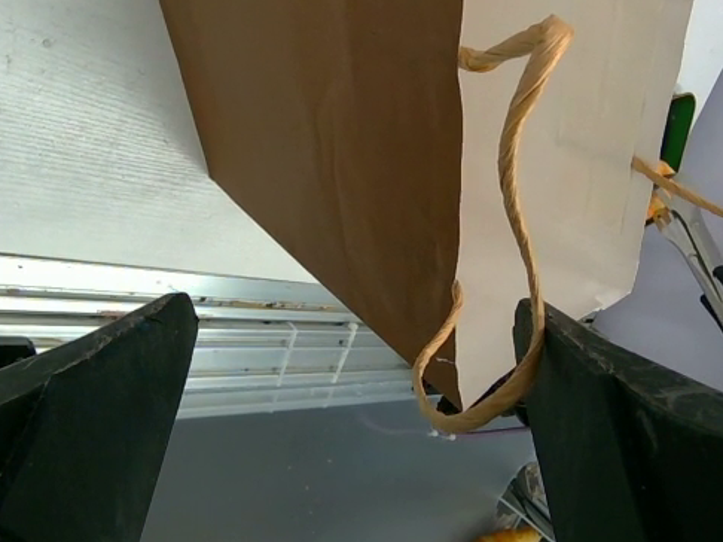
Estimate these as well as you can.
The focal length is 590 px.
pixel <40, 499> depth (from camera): 87 mm
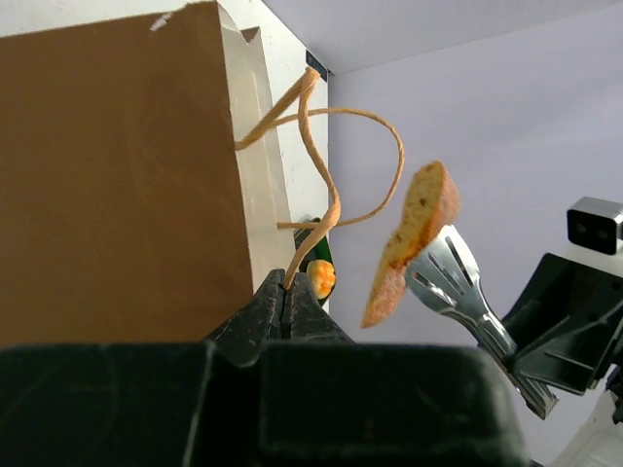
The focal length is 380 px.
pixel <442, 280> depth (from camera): 231 mm
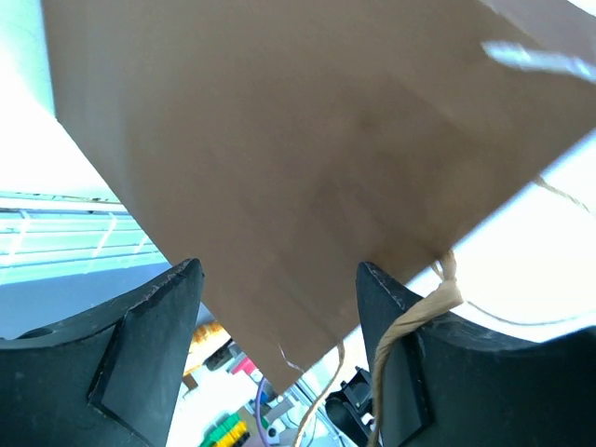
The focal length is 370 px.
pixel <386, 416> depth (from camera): 102 mm
